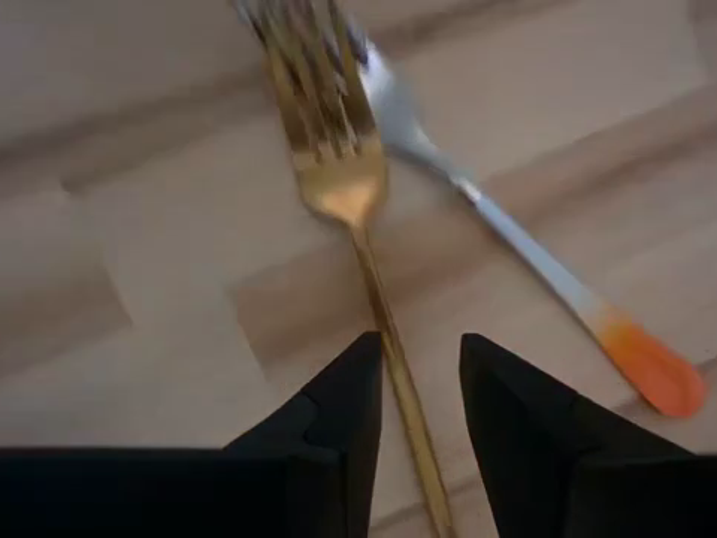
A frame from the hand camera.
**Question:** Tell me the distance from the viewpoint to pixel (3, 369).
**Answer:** ~14.8 cm

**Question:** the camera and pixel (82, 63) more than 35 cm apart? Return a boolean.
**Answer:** false

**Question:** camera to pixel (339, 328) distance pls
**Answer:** ~15.9 cm

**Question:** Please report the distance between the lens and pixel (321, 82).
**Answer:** ~15.0 cm

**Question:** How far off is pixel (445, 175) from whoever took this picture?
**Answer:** ~15.8 cm

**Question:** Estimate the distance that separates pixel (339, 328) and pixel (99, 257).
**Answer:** ~7.6 cm

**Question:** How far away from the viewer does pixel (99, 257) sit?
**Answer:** ~14.8 cm

